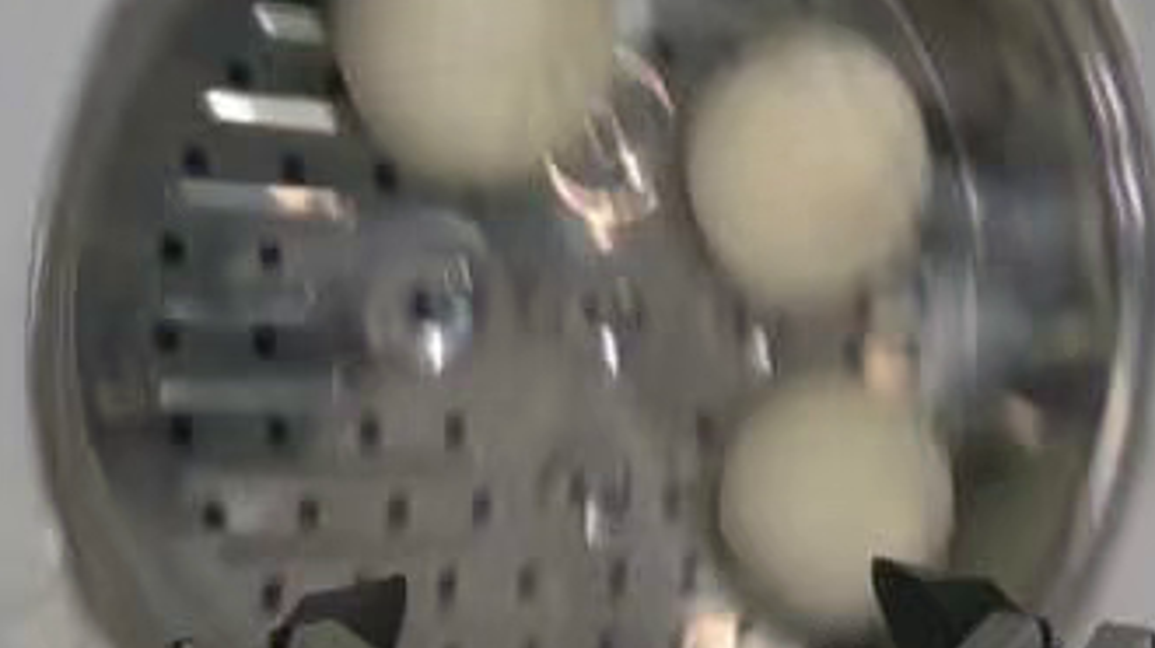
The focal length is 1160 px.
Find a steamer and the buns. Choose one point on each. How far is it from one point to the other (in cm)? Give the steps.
Steamer: pixel (271, 366), depth ≈ 30.8 cm
Buns: pixel (470, 29), depth ≈ 27.6 cm
Gap in the image plane ≈ 9.9 cm
Depth gap = 30.8 - 27.6 = 3.2 cm
Straight-line distance = √(gap in the image plane² + depth gap²) = √(9.9² + 3.2²) = 10.4 cm
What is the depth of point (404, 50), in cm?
27.8
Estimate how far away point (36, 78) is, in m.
0.411
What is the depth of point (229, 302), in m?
0.302
